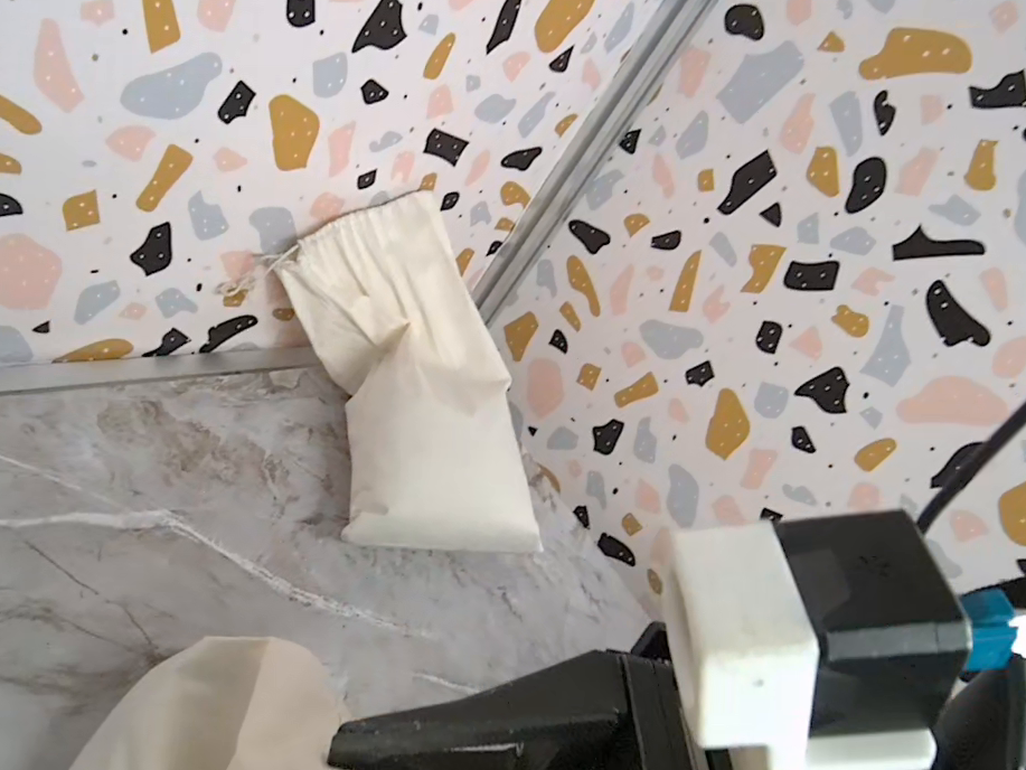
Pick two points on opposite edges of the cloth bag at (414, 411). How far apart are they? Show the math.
Physical size ≈ 27.1 cm
Opposite edges: (363, 210), (449, 549)
Size in pixels = √((449 - 363)² + (549 - 210)²) = 350 px
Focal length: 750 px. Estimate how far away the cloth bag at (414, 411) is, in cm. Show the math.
Depth = focal length · physical size / size in pixels = 750 · 27.1 / 350 = 58.1 cm
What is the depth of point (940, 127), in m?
0.59
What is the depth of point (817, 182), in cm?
65.3
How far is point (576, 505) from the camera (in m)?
0.86
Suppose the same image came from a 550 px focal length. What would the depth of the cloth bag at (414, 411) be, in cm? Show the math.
Depth = focal length · physical size / size in pixels = 550 · 27.1 / 350 = 42.6 cm
